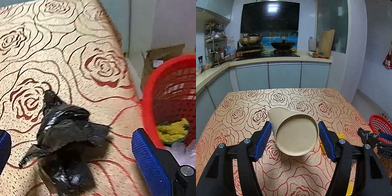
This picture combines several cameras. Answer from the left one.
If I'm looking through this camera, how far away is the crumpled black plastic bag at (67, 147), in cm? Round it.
I'd say 12 centimetres.
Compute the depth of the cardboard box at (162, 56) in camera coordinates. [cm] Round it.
99 centimetres or so.
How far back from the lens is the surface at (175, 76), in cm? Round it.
24 centimetres from the camera.
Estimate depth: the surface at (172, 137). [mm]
Depth: 266 millimetres.
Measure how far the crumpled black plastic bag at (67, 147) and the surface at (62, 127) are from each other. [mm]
Close to 14 millimetres.
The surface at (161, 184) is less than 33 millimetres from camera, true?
No.
